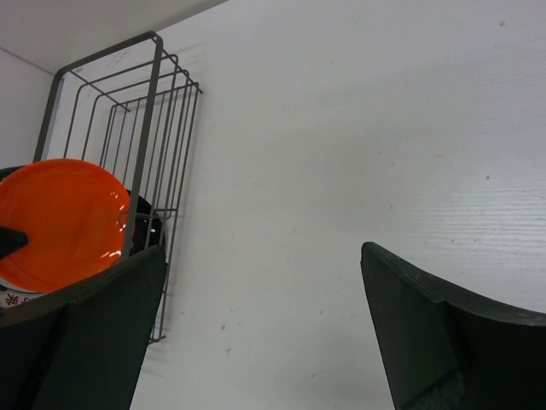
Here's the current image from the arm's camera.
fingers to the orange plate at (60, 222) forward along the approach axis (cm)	15.0
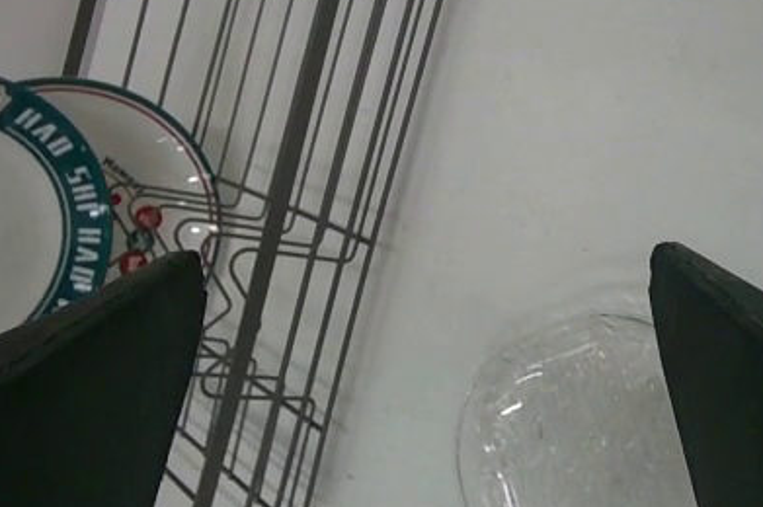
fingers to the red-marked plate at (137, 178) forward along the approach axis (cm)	22.7
